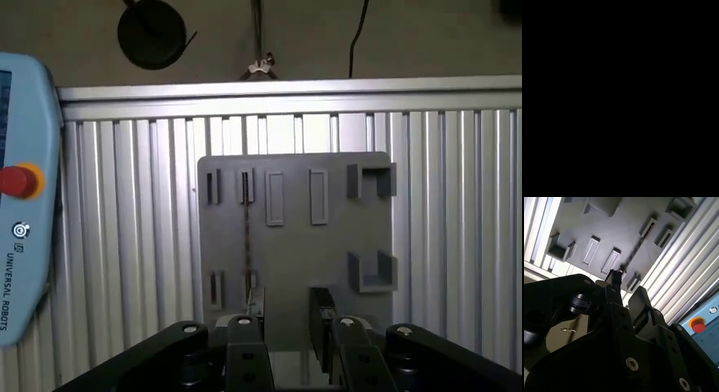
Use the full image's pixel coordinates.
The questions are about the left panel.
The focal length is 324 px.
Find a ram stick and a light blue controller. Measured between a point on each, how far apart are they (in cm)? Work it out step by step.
Ram stick: at (247, 237), depth ≈ 34.6 cm
Light blue controller: at (24, 204), depth ≈ 31.7 cm
Difference in the image plane ≈ 22.3 cm
Depth difference = 34.6 − 31.7 = 2.9 cm
Total distance = √(difference in the image plane² + depth difference²) = √(22.3² + 2.9²) = 22.5 cm
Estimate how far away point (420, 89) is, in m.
0.35
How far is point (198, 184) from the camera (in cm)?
34.5
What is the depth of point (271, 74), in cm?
83.9
